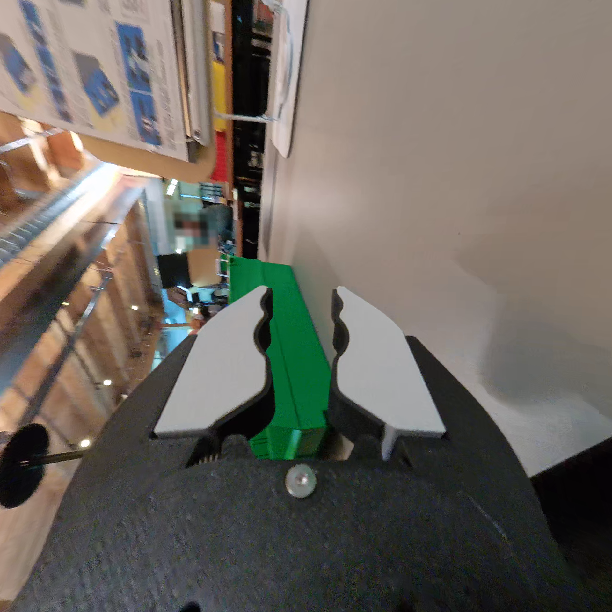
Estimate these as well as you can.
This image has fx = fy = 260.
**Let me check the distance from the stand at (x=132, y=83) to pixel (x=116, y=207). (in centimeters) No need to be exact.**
532 centimeters or so.

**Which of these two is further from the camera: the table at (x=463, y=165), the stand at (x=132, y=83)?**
Farther: the stand

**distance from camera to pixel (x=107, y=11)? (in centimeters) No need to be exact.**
31 centimeters from the camera.

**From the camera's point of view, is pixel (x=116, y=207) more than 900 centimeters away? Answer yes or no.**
No.

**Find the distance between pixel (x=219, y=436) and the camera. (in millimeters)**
It's roughly 63 millimeters from the lens.

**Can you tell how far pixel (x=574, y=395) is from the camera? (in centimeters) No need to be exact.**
That's 9 centimeters.

